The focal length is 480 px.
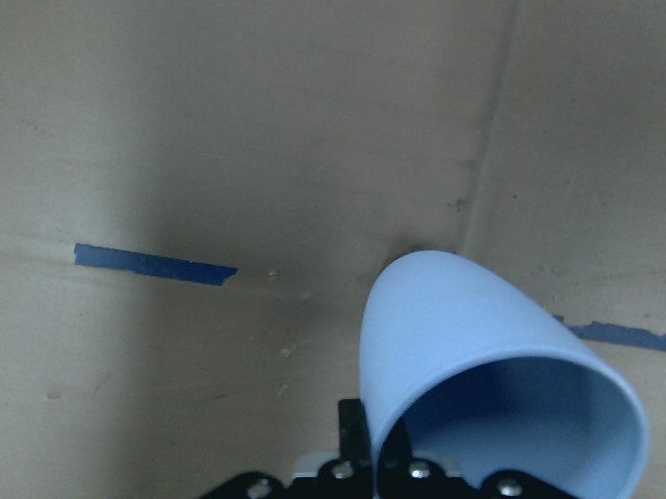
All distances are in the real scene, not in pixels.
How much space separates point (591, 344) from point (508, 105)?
13.1 cm

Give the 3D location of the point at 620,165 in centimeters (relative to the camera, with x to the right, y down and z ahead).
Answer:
(13.7, -4.0, 23.3)

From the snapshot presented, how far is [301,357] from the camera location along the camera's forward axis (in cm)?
24.1

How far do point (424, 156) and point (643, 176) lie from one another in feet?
0.361

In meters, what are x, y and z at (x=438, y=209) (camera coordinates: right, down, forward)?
(0.049, -0.019, 0.231)

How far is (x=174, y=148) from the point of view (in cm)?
21.7

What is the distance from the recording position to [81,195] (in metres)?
0.219

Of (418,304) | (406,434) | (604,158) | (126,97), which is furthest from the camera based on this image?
(604,158)

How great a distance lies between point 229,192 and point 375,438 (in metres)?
0.134

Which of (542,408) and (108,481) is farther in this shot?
(108,481)

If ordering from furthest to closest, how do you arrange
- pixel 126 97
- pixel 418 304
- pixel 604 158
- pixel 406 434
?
pixel 604 158 → pixel 126 97 → pixel 418 304 → pixel 406 434

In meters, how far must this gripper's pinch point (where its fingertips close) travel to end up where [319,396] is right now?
0.090

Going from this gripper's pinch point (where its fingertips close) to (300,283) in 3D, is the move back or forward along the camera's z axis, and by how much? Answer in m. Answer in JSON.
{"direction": "forward", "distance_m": 0.073}

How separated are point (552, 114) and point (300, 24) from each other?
0.123m

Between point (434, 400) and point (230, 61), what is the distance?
0.170 m

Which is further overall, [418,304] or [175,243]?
[175,243]

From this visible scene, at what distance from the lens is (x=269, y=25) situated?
0.688 feet

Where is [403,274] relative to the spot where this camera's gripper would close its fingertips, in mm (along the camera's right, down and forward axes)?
(15, -48, 36)

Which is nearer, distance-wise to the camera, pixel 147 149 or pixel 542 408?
pixel 542 408

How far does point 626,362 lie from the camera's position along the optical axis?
25.5 cm

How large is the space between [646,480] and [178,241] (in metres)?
0.287

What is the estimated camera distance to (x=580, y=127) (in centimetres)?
22.8

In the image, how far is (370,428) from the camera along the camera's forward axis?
13.7 centimetres

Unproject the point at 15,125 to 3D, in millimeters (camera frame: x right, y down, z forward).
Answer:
(-142, -54, 211)

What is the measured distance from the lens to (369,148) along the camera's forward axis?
8.78 inches

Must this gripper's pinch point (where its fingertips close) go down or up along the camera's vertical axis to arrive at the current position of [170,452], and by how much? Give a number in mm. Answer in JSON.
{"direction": "down", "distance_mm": 46}

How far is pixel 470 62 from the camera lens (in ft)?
0.717
